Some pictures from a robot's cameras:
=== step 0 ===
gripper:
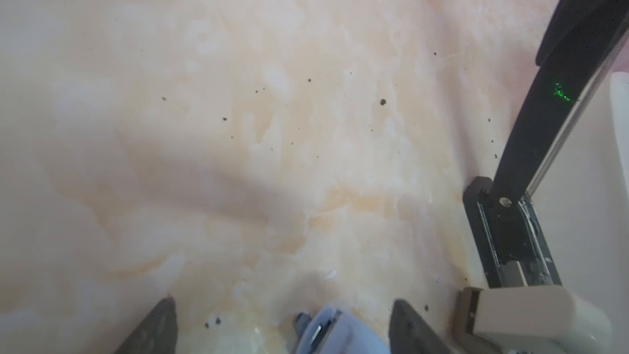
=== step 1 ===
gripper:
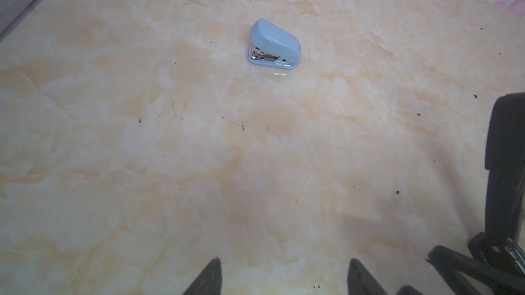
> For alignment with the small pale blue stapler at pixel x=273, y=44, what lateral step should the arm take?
Left by 0.8 centimeters
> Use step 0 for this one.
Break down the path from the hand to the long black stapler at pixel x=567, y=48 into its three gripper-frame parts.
Right by 14.1 centimeters / up by 5.4 centimeters / forward by 9.3 centimeters
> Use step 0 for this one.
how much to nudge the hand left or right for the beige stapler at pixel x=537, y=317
Right by 11.4 centimeters
